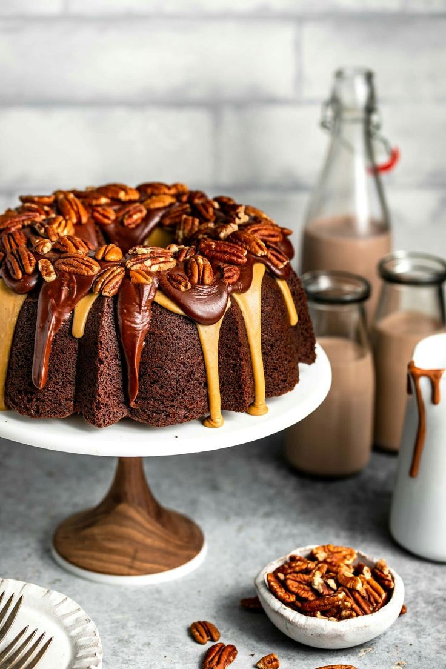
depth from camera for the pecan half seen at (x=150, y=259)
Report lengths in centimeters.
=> 99.6
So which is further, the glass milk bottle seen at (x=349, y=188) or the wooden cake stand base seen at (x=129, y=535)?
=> glass milk bottle
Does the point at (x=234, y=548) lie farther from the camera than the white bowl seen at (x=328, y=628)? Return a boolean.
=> true
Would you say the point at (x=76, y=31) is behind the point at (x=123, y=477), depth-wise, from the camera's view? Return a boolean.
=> true
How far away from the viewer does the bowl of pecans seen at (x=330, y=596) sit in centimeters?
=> 99.8
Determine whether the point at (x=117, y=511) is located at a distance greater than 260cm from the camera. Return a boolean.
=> false
